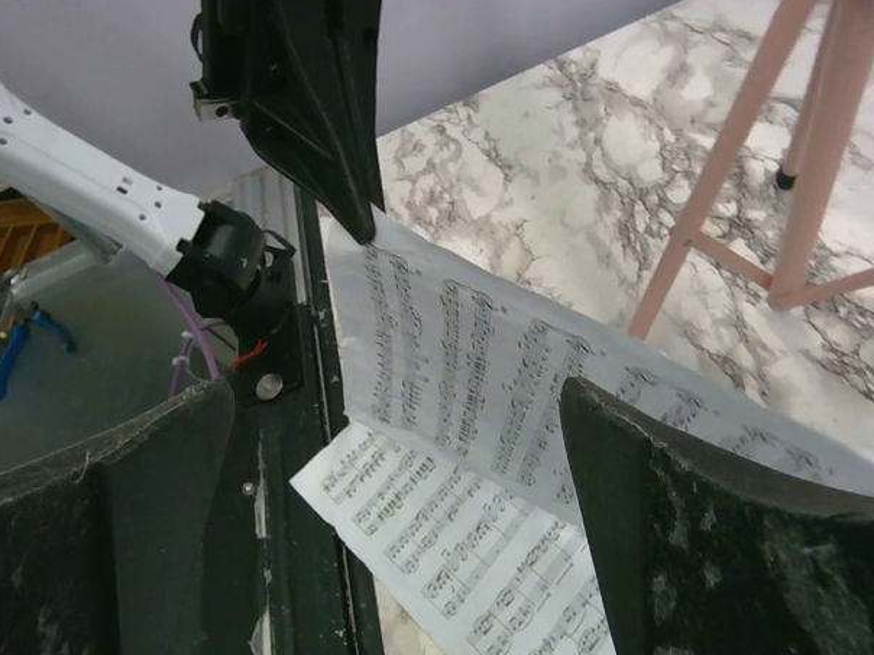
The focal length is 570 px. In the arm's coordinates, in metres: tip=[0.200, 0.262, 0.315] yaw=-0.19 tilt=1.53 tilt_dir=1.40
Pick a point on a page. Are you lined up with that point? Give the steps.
Page: at (492, 574)
Going straight down, the gripper lands at: (553, 603)
Offset right in the image ~ -0.041 m
Offset up in the image ~ 0.022 m
Image right, in the arm's axes = (cos(yaw), sin(yaw)) = (cos(-0.19), sin(-0.19)) = (0.982, -0.189)
Image up, in the arm's axes = (-sin(yaw), cos(yaw)) = (0.189, 0.982)
Move = offset right * image right + offset up * image up = -0.041 * (0.982, -0.189) + 0.022 * (0.189, 0.982) = (-0.036, 0.029) m
Target = tip + move = (0.200, 0.262) + (-0.036, 0.029) = (0.164, 0.291) m
Length of the move = sqrt((-0.036)**2 + 0.029**2) = 0.046 m
Lined up (within 0.02 m)? 0.046 >= 0.02, so no
